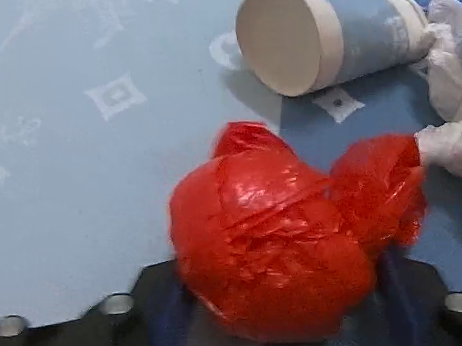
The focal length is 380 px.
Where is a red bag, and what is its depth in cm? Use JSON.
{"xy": [268, 253], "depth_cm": 8.2}
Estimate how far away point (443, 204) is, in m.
0.143
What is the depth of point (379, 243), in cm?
9.5
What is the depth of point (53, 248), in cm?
11.3
